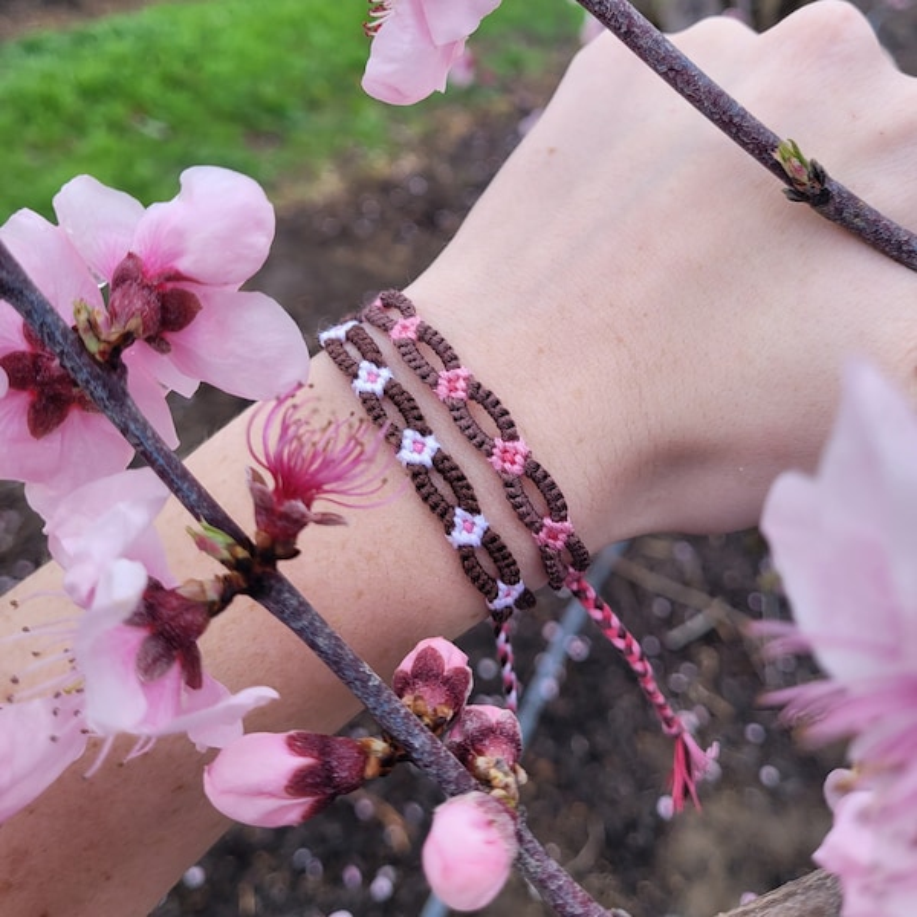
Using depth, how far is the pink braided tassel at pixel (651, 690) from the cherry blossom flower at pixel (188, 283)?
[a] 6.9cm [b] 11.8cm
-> b
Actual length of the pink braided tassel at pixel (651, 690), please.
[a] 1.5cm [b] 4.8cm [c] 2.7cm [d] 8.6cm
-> b
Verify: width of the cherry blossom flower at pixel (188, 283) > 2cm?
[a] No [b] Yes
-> b
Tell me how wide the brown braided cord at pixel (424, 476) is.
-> 0.8cm
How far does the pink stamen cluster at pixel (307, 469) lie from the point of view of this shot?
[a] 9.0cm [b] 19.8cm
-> b
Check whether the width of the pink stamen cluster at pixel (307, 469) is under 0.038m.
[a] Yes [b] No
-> a
